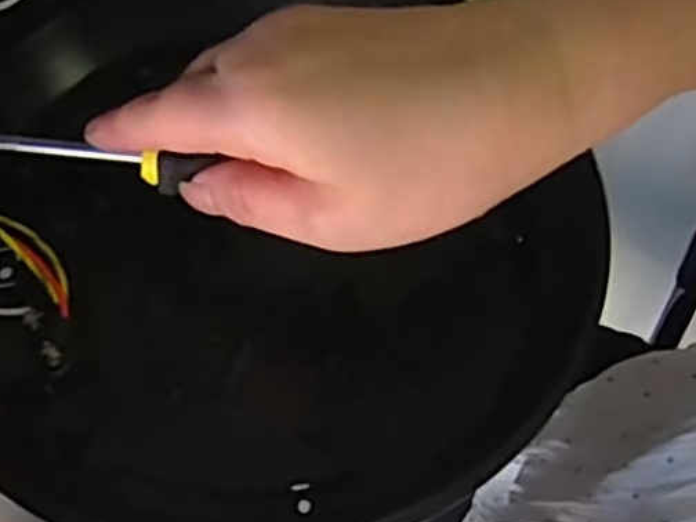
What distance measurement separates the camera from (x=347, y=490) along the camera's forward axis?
11.91 inches

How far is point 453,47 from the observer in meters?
0.217

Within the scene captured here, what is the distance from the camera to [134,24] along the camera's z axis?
0.369 metres

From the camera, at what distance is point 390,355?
32.9cm

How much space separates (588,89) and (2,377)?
0.216 meters

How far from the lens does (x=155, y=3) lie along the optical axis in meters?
0.370

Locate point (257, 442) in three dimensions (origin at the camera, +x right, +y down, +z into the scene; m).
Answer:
(-0.032, 0.064, 0.309)

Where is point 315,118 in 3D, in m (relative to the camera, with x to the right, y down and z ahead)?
(-0.008, -0.036, 0.211)

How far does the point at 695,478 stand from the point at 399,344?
11.3cm

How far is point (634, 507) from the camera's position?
29.1 cm

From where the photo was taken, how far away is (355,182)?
217mm

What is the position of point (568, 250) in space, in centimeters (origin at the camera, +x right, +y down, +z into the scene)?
(8.4, -0.4, 32.8)

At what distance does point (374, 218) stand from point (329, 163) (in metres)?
0.020

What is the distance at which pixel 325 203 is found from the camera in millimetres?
221

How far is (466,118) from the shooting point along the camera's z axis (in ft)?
0.703
